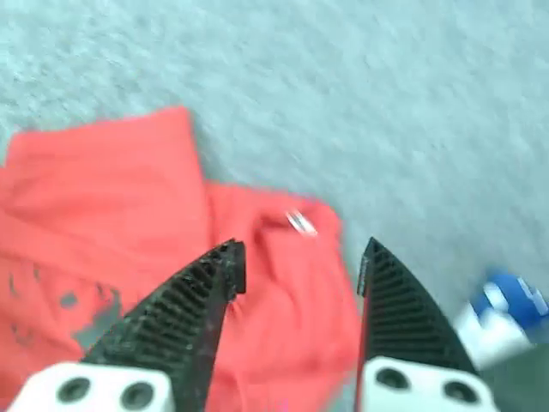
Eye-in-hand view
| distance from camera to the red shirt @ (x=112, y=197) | 25.4 cm |
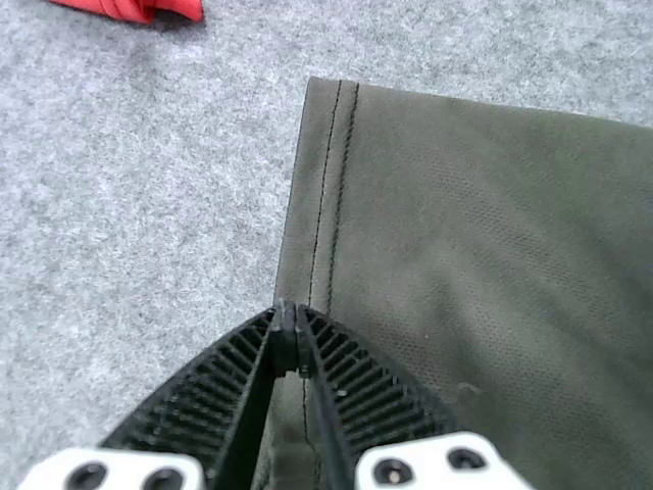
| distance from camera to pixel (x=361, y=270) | 15.4 cm |
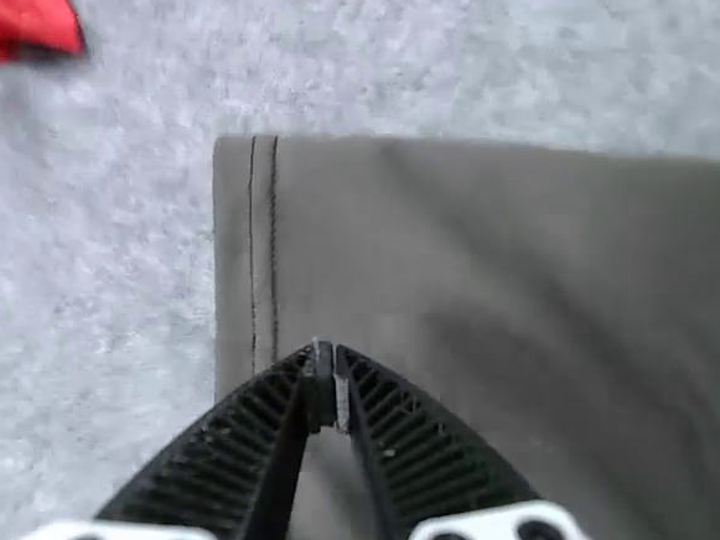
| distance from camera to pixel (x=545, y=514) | 7.7 cm |
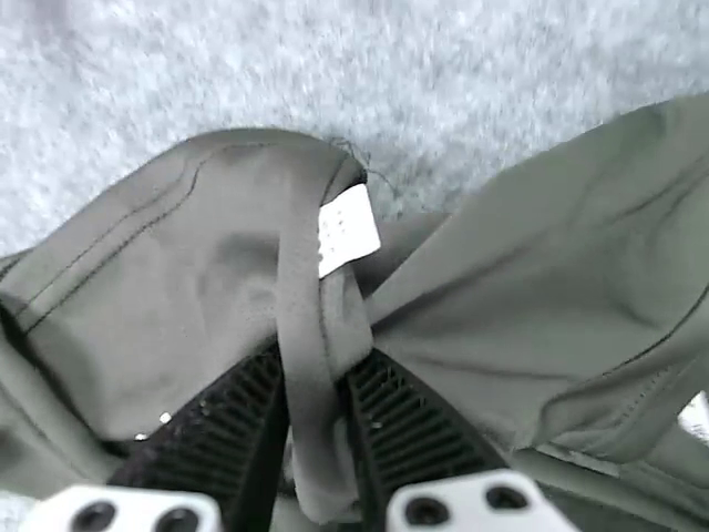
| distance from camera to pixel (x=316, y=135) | 16.5 cm |
